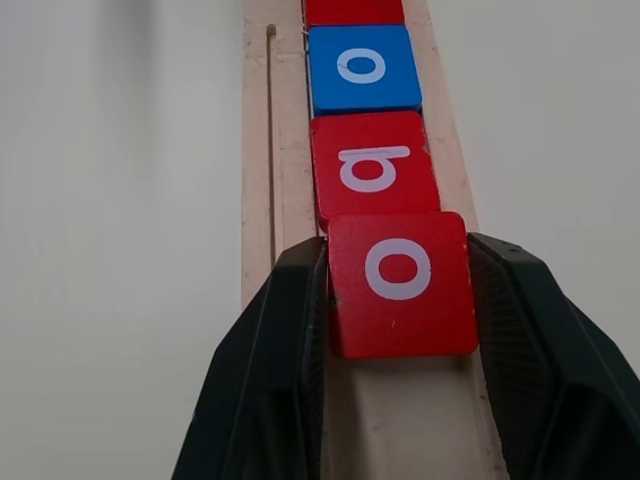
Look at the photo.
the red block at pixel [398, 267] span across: 2.7 centimetres
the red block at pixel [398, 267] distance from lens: 8.9 centimetres
